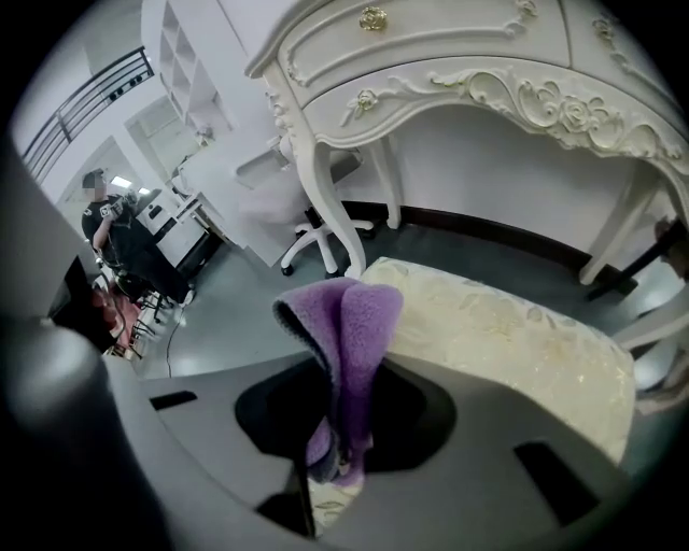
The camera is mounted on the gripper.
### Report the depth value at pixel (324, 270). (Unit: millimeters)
Approx. 813 mm

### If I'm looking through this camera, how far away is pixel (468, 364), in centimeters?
Approx. 8.5 cm

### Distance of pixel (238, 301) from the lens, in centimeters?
Approx. 94.1 cm

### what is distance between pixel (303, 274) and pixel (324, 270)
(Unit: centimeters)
Approx. 13.3 cm

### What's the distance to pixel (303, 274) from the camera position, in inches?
Approx. 33.6 in

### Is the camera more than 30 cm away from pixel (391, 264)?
No

